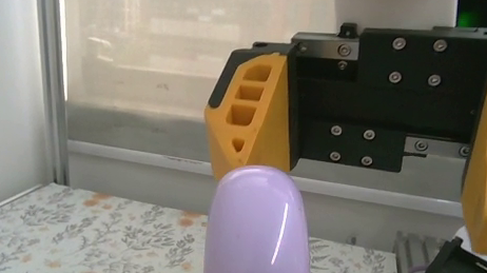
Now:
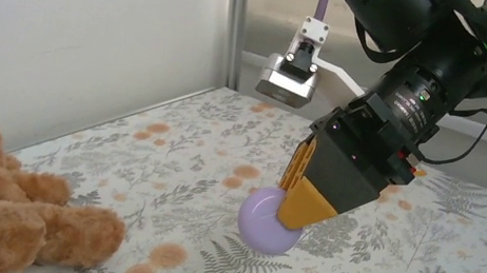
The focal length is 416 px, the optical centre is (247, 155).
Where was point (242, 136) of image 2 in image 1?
[78, 238]
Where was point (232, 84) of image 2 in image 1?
[61, 178]
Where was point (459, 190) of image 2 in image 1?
hidden
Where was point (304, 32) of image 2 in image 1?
moved
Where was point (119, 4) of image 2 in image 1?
out of view
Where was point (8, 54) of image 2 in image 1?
out of view
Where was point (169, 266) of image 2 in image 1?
out of view
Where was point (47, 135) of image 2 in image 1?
out of view
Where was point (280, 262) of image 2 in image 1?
out of view
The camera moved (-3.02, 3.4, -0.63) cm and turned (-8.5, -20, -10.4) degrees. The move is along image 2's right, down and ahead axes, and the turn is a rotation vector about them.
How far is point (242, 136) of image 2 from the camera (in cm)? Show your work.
In image 1: (78, 238)
Lens distortion: small
Corrected for the turn = (78, 238) rotated by (8.5, 20, 10.4) degrees = (227, 155)
Shift in y = 155 - 136 = 19 px
Pixels from centre = 155 - 155 = 0 px
Depth = (focal length × move down - pixels from centre × move ahead) / shift = (416 × 3.4 - 0 × (-0.63)) / 19 = (1414.4 - 0) / 19 = 1414.4 / 19 = 74.4 cm
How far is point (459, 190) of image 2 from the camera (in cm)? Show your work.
In image 1: hidden, so can't triangulate
Depth by eye ≈ 66.6 cm
